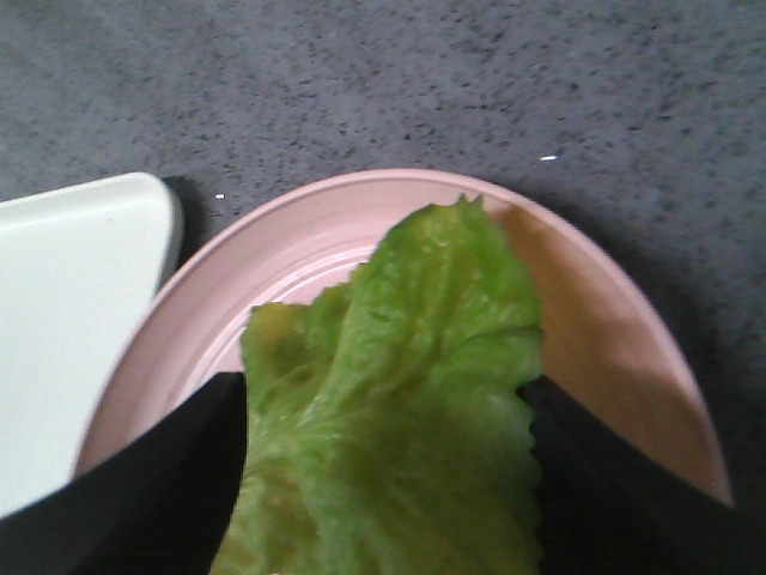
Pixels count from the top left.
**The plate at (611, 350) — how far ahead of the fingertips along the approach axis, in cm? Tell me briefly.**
2.9 centimetres.

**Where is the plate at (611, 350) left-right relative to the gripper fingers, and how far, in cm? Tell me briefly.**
5.7 centimetres to the right or so.

